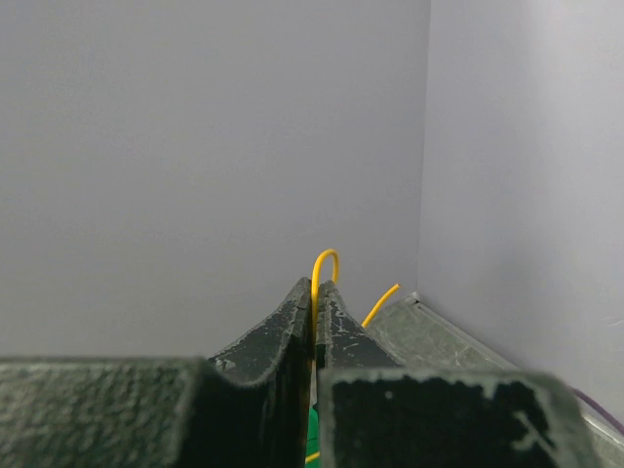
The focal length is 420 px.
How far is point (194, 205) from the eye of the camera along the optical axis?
68.5cm

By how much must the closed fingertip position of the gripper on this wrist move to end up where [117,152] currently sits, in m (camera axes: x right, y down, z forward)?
(-0.270, -0.131, 0.446)

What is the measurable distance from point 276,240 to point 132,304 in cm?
26.8

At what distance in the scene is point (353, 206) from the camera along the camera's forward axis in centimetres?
87.6

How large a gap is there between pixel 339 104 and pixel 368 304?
49.1 centimetres

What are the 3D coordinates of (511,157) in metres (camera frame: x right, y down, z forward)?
(0.367, -0.141, 0.752)

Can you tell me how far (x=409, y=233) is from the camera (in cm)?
100.8

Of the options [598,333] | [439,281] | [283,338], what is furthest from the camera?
[439,281]

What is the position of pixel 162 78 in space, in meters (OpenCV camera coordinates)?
(-0.206, -0.215, 0.593)

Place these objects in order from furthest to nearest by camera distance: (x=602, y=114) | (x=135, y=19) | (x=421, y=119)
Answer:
(x=421, y=119) > (x=602, y=114) > (x=135, y=19)

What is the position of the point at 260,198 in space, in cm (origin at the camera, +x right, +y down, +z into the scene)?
(-8.9, -6.2, 74.8)

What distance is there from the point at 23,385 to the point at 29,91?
60.7 cm

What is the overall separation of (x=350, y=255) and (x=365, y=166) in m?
0.20

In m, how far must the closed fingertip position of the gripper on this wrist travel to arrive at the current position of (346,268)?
0.79

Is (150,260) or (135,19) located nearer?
(135,19)

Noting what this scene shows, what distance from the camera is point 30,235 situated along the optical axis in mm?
576

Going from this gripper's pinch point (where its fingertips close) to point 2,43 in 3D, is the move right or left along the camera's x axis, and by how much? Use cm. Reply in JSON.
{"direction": "left", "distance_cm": 35.1}

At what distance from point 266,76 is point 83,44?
253mm

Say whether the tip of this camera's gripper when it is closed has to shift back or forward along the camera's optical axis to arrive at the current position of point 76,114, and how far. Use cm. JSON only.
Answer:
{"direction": "forward", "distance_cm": 40.5}

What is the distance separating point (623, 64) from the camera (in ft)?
1.84

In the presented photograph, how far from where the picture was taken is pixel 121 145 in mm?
595

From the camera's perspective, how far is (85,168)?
1.905 feet

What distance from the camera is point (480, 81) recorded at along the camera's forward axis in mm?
754

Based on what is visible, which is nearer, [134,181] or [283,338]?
[283,338]

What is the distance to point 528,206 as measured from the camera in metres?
0.76

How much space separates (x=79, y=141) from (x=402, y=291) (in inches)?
31.29

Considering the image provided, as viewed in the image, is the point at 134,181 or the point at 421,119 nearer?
the point at 134,181
